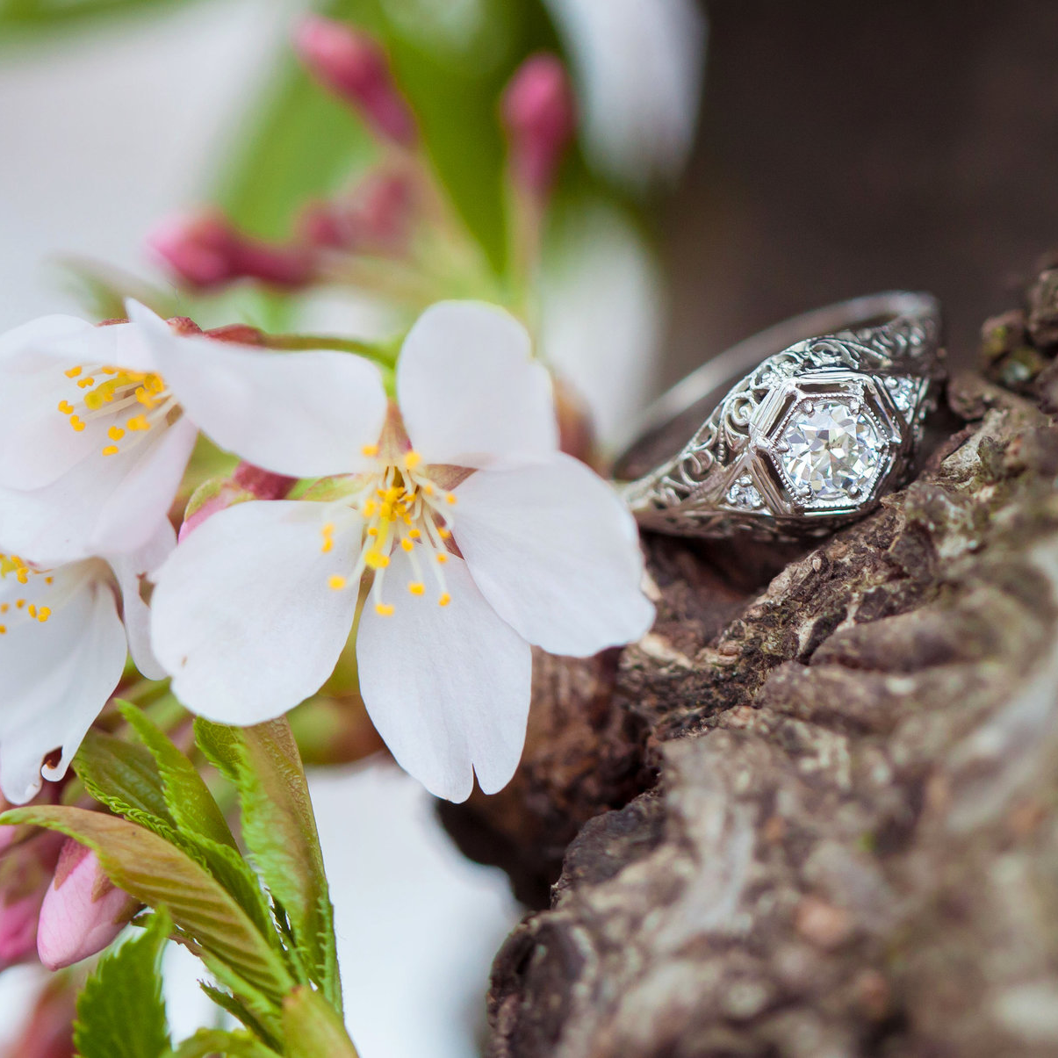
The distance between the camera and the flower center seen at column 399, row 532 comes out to seven centimetres.
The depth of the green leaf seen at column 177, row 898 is six centimetres.
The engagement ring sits seven centimetres from the camera.
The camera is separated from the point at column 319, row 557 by seven centimetres.
